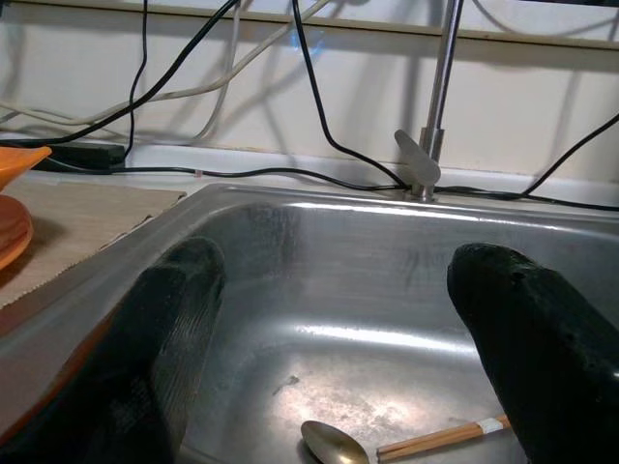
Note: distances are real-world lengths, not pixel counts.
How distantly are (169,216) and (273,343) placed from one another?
202mm

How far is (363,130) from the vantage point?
54.1 centimetres

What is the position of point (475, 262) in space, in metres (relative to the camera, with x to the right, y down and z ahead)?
(0.038, 0.008, 0.090)

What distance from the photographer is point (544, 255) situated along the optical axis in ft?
1.498

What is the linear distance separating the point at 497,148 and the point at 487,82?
9.0cm

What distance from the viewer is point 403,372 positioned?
1.499 ft

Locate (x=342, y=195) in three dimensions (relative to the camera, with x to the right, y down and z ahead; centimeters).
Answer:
(3.9, -3.8, 47.5)

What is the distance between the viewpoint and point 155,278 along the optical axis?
7.2 cm

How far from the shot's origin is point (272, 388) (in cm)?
41.2

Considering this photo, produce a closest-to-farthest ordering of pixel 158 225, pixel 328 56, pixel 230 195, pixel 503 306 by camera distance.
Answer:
pixel 503 306 < pixel 158 225 < pixel 230 195 < pixel 328 56

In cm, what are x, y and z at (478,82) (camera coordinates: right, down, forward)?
(22.1, -19.2, 51.1)

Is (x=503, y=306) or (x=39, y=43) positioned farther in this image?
(x=39, y=43)

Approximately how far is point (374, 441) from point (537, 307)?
1.149 feet

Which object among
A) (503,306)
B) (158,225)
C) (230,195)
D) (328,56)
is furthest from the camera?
(328,56)

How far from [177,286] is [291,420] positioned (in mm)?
351

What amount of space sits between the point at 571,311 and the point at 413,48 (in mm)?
511

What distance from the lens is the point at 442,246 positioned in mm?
469

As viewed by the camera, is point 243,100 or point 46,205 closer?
point 46,205

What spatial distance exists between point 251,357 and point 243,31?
0.403 m

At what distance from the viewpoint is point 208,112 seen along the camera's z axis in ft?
1.757

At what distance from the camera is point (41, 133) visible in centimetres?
53.3

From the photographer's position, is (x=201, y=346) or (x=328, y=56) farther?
(x=328, y=56)

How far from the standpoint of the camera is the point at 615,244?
42.5 centimetres
